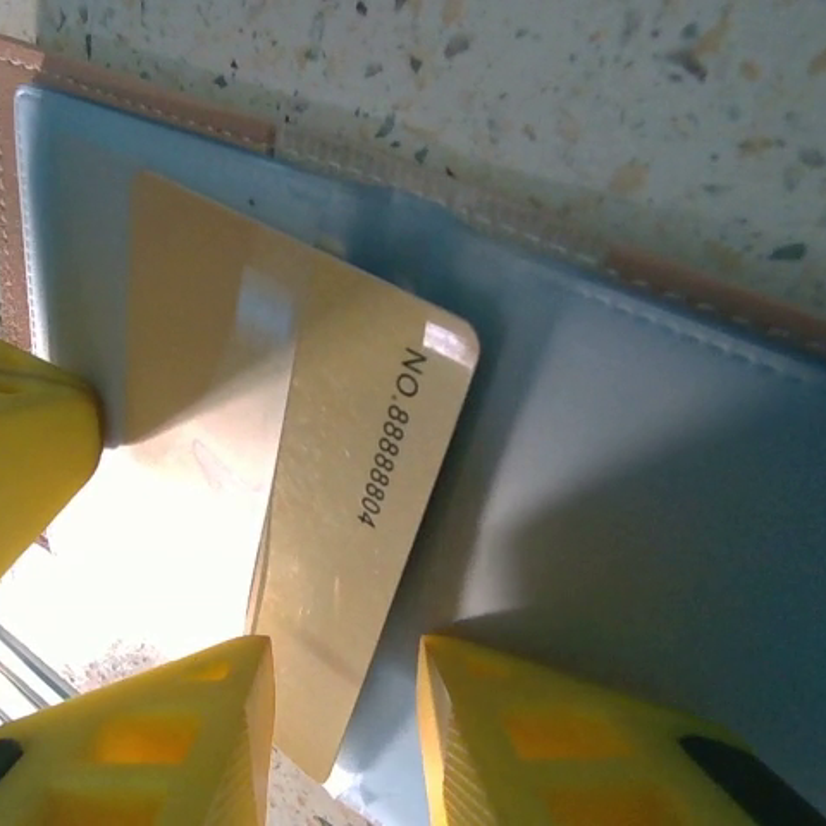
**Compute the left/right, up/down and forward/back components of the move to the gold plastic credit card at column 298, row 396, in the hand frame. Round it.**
left: 1cm, up: 4cm, forward: 1cm

